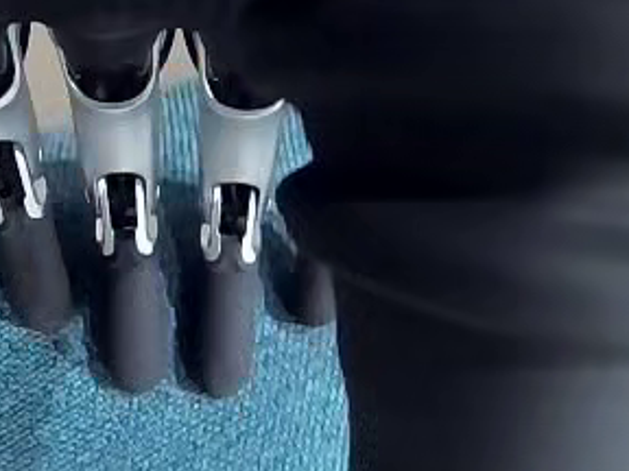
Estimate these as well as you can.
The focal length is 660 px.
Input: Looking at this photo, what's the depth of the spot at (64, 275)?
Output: 5.4 inches.
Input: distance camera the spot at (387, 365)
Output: 2.7 inches.
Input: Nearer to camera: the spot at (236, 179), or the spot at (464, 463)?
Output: The spot at (464, 463).
